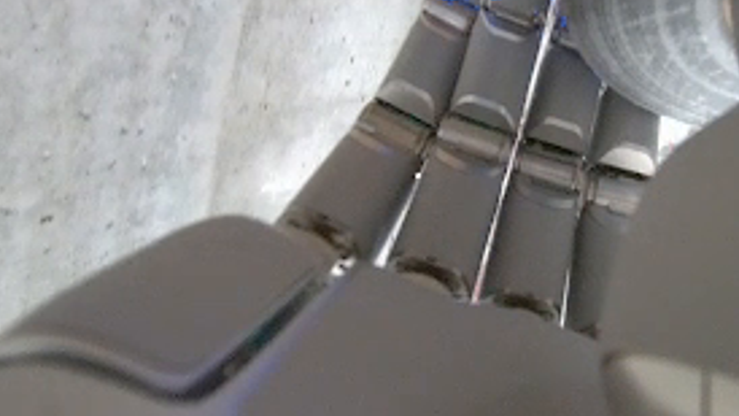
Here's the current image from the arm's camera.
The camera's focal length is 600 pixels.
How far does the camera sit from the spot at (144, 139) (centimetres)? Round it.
66 centimetres

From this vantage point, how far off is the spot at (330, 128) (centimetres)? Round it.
89 centimetres

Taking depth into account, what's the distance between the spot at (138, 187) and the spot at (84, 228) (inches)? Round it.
2 inches

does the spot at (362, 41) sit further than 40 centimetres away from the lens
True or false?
true

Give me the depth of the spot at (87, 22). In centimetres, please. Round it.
56 centimetres

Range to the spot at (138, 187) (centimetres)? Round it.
69 centimetres

